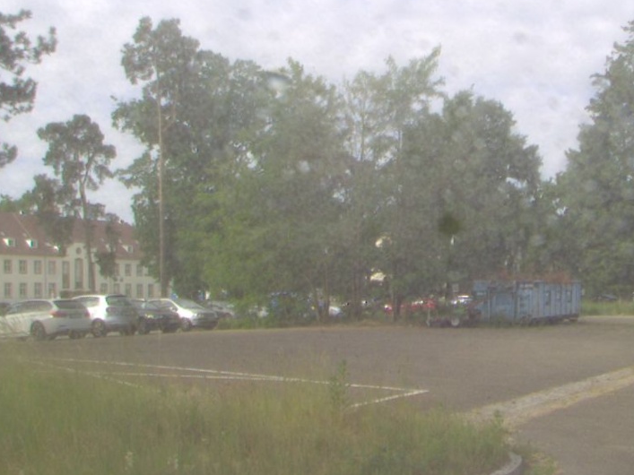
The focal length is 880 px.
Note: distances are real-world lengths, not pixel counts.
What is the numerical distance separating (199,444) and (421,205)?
25648 mm

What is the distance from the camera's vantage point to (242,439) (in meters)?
6.77

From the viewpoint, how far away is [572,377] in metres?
15.6

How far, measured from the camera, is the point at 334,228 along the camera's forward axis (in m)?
33.3

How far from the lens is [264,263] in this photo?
3424 centimetres

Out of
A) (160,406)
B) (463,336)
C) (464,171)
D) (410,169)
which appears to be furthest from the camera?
(410,169)

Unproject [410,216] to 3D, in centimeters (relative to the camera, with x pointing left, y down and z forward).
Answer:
(-331, -70, 3097)

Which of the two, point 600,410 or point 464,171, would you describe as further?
point 464,171

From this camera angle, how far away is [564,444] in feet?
29.0

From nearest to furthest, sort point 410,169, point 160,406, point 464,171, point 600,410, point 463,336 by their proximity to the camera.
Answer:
point 160,406, point 600,410, point 463,336, point 464,171, point 410,169

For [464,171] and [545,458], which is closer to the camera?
[545,458]

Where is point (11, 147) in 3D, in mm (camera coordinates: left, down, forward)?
(8040, -2263, 24175)

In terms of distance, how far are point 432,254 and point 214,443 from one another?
2936 centimetres

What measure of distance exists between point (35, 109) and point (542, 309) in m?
19.9

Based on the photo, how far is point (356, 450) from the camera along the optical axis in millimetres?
6716

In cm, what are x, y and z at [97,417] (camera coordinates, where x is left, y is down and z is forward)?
(173, 137, 701)

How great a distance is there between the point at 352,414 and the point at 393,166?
24812 millimetres

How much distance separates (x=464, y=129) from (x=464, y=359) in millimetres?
16469

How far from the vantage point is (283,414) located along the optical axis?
7.51 meters

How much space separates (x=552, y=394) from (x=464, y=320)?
737 inches

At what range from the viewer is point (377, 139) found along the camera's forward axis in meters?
33.8

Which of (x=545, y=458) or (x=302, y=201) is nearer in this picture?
(x=545, y=458)

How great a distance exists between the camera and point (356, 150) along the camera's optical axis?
34073 millimetres
